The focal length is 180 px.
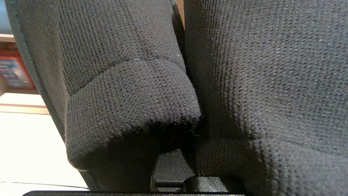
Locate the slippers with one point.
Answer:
(130, 109)

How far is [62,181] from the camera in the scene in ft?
2.22
